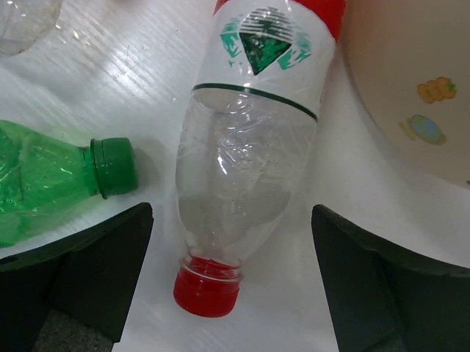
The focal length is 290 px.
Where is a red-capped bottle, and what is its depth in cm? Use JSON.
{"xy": [242, 176], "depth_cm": 12.5}
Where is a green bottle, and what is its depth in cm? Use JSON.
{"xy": [44, 183], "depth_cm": 13.3}
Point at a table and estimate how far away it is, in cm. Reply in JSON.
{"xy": [132, 81], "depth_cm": 16.7}
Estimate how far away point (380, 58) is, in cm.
13.9
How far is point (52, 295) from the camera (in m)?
0.072
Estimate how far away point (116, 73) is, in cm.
16.6
